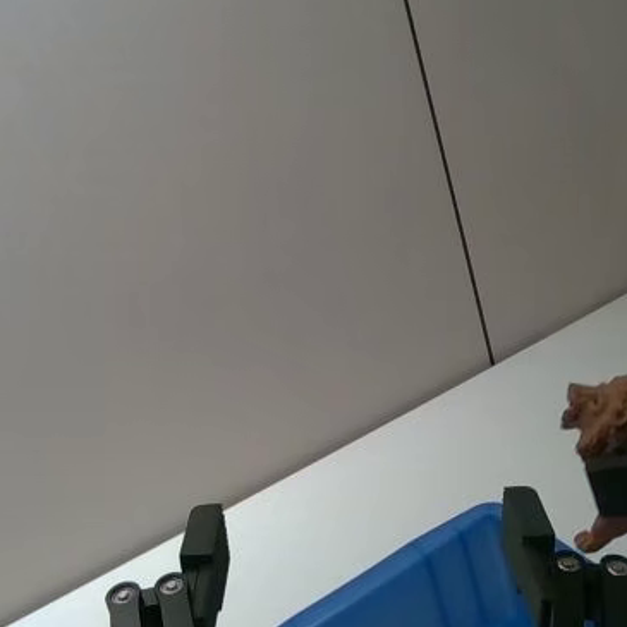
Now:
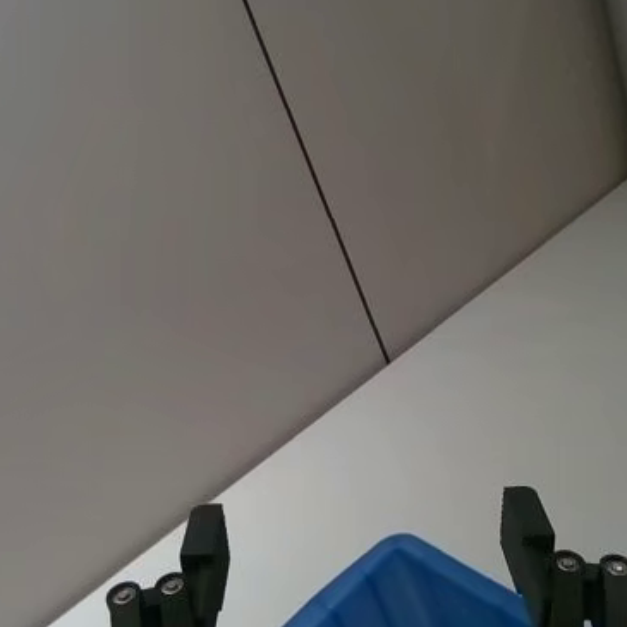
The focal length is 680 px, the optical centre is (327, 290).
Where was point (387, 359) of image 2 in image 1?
[492, 361]
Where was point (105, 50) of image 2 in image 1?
[280, 45]
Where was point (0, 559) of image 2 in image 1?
[131, 477]
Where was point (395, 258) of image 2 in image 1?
[514, 266]
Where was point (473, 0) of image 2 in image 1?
[624, 27]
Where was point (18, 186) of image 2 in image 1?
[191, 156]
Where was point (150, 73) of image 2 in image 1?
[315, 68]
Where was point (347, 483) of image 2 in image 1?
[443, 465]
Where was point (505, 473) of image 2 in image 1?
hidden
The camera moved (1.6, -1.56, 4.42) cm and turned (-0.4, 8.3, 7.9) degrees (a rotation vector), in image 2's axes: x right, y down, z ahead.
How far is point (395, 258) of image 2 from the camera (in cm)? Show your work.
In image 1: (514, 266)
Lens distortion: small
With the camera's turn undone = (514, 266) rotated by (0.4, -8.3, -7.9) degrees = (407, 244)
Parallax in y = 244 - 258 = -14 px
Pixels from centre = 244 - 290 = -46 px
Depth = (focal length * move down - pixels from centre * move ahead) / parallax = (680 * (-1.56) - (-46) * 4.42) / (-14) = (-1060.8 - (-203.32)) / (-14) = -857.48 / (-14) = 61.2 cm
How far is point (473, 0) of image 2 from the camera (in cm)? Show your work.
In image 1: (624, 27)
Lens distortion: small
With the camera's turn undone = (624, 27) rotated by (0.4, -8.3, -7.9) degrees = (477, 4)
Parallax in x = 477 - 473 = 4 px, too small to triangulate
Depth by eye ≈ 64.0 cm
